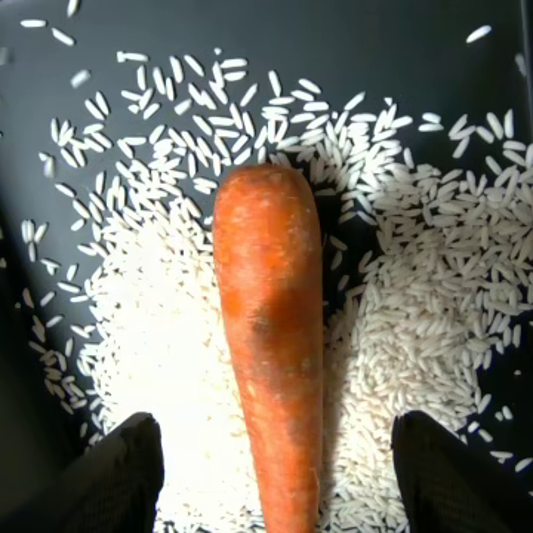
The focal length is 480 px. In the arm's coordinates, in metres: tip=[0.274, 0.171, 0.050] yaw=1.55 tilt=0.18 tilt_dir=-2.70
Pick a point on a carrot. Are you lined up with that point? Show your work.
Carrot: at (267, 249)
Spot straight below the gripper: (280, 359)
Offset right in the picture ~ -0.004 m
Offset up in the picture ~ 0.030 m
Picture right, in the arm's axes = (cos(yaw), sin(yaw)) = (cos(1.55), sin(1.55)) = (0.021, 1.000)
Picture up, in the arm's axes = (-sin(yaw), cos(yaw)) = (-1.000, 0.021)
Move = offset right * picture right + offset up * picture up = -0.004 * (0.021, 1.000) + 0.030 * (-1.000, 0.021) = (-0.030, -0.003) m
New position = tip + move = (0.274, 0.171) + (-0.030, -0.003) = (0.244, 0.168) m
Distance to move = sqrt((-0.030)**2 + (-0.003)**2) = 0.030 m
Lined up (within 0.02 m)? 0.030 >= 0.02, so no
